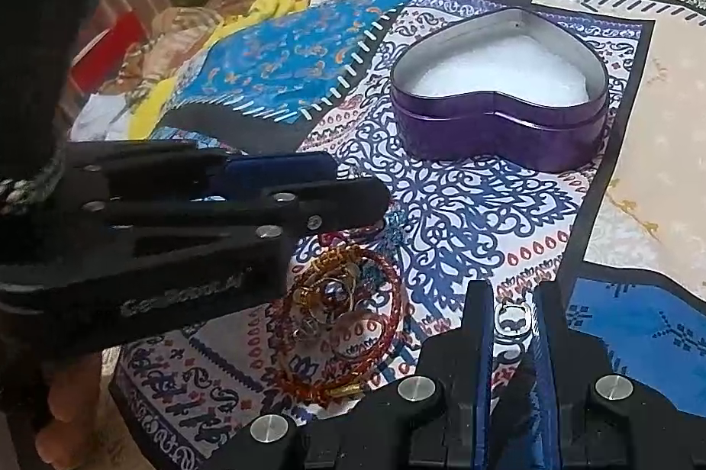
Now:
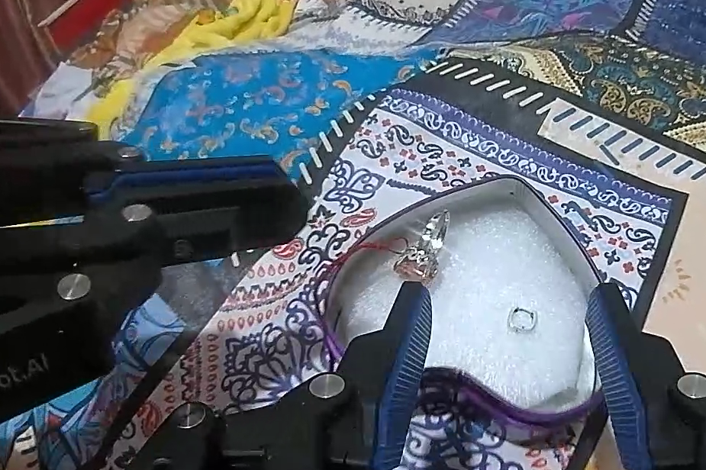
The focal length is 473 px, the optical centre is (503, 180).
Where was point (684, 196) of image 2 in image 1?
[651, 22]
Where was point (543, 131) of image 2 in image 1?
[535, 0]
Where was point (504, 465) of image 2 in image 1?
[541, 182]
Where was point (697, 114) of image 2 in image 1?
out of view
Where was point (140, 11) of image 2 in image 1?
[159, 40]
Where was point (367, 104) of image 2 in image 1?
[398, 8]
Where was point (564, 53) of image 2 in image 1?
out of view
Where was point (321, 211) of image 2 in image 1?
[374, 77]
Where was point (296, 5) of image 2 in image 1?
[309, 1]
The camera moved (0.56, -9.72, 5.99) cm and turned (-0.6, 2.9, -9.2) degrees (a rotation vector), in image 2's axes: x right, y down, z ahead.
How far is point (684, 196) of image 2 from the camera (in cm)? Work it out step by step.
In image 1: (651, 22)
Lens distortion: too large to triangulate
Estimated depth ≈ 22.6 cm
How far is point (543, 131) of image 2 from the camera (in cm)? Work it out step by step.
In image 1: (535, 0)
Lens distortion: too large to triangulate
Estimated depth ≈ 24.9 cm
